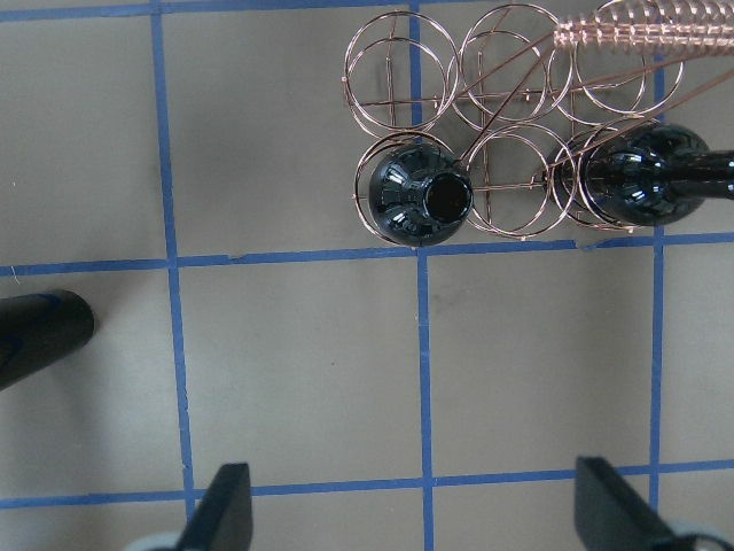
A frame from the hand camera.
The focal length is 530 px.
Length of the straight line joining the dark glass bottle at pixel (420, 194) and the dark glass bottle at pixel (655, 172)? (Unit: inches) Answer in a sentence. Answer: A string stretched from the dark glass bottle at pixel (420, 194) to the dark glass bottle at pixel (655, 172) would measure 7.0 in.
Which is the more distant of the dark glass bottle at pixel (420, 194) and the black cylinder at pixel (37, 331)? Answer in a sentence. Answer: Of the dark glass bottle at pixel (420, 194) and the black cylinder at pixel (37, 331), the more distant from the viewpoint is the black cylinder.
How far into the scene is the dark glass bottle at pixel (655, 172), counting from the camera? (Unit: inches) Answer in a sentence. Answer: The depth of the dark glass bottle at pixel (655, 172) is 13.7 in.
